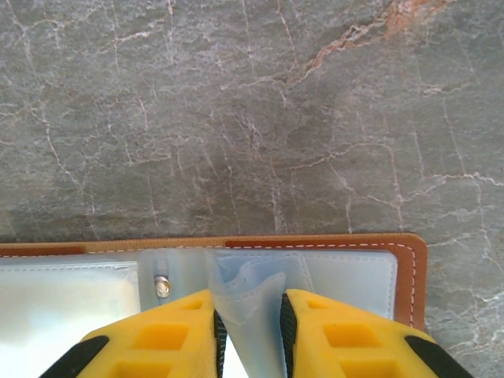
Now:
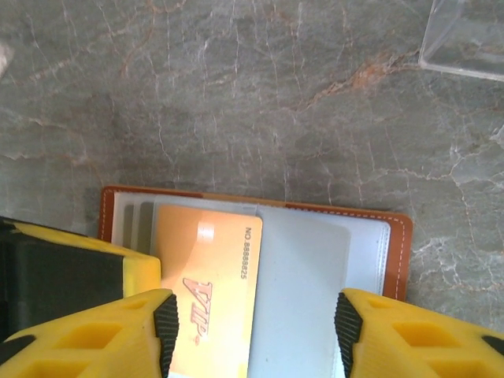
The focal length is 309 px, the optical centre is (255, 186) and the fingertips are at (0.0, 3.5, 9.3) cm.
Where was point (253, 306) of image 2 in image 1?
out of view
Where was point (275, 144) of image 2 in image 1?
[253, 143]
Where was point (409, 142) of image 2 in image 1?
[484, 128]
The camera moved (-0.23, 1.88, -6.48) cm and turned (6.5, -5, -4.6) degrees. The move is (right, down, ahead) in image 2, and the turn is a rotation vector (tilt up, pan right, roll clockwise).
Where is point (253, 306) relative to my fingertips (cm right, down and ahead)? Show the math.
Same point in image 1: out of view, so can't triangulate
Depth by eye ≈ 14.9 cm
Right of the camera = (x − centre x) × depth / focal length = (253 − 255) × 14.9 / 309 = -0.1 cm
Down from the camera = (y − centre y) × depth / focal length = (306 − 186) × 14.9 / 309 = 5.8 cm
From the fingertips = (right, down, depth) − fingertips = (-0.1, 5.8, 14.9) − (0.0, 3.5, 9.3) = (-0.1, 2.3, 5.6) cm
Is that point where the fingertips would close? no
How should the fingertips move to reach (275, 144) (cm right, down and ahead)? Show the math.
Same point in image 1: (253, 143)
Lens distortion: small
With the camera's turn undone = (253, 143) rotated by (-6.5, 5, 4.6) degrees = (282, 179)
Parallax in y = 179 − 144 = 35 px
Pixels from centre = 179 − 186 = -7 px
Depth = (focal length × move down − pixels from centre × move ahead) / parallax = (309 × 1.88 − (-7) × (-6.48)) / 35 = (580.92 − 45.36) / 35 = 535.56 / 35 = 15.3 cm
Right of the camera = (x − centre x) × depth / focal length = (275 − 255) × 15.3 / 309 = 1.0 cm
Down from the camera = (y − centre y) × depth / focal length = (144 − 186) × 15.3 / 309 = -2.1 cm
From the fingertips = (right, down, depth) − fingertips = (1.0, -2.1, 15.3) − (0.0, 3.5, 9.3) = (1.0, -5.6, 6.0) cm
Is that point where the fingertips would close? no
